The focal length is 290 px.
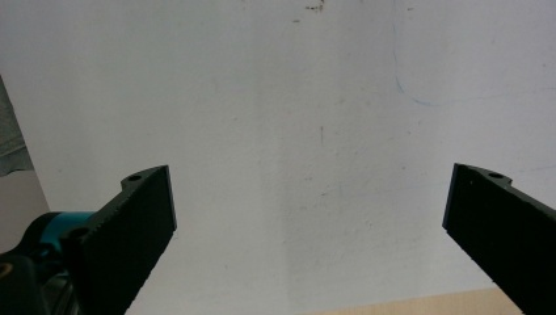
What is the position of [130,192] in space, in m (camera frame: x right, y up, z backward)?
(-0.039, -0.009, -0.076)

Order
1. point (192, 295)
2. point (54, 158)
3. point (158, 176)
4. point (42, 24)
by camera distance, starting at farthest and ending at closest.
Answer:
point (192, 295) → point (54, 158) → point (42, 24) → point (158, 176)

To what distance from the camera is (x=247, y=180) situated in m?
0.24

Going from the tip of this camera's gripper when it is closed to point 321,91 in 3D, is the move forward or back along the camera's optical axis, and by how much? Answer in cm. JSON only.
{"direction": "forward", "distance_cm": 11.6}

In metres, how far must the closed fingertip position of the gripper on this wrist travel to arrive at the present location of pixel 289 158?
0.13

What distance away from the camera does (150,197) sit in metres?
0.08

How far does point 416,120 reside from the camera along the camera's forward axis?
23.9cm

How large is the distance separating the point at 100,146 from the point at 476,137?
31.7cm

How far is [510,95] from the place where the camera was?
238mm

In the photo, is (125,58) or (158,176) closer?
(158,176)

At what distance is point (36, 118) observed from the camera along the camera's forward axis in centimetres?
22.1

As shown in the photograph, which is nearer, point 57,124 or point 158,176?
point 158,176

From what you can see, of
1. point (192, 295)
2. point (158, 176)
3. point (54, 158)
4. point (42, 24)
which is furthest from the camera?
point (192, 295)

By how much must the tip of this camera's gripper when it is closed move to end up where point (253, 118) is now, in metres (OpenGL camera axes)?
(-0.028, 0.038, -0.119)

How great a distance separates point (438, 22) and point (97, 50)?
26.1 centimetres

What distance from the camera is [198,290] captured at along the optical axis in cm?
27.0

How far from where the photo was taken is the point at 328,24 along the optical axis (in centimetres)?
21.6

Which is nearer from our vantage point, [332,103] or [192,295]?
[332,103]

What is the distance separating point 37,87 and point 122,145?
0.240ft

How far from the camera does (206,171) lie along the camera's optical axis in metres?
0.24

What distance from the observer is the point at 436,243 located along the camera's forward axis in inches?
10.71

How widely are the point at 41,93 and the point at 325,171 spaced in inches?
9.16

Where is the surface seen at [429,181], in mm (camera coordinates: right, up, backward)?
(136, -22, -254)

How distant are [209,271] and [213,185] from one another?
8.5 cm

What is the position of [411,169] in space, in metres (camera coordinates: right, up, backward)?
(0.118, -0.011, -0.250)

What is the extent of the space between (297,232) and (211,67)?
0.16 meters

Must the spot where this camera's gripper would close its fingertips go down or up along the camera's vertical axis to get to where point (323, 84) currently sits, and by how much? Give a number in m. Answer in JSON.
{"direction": "up", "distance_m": 0.064}
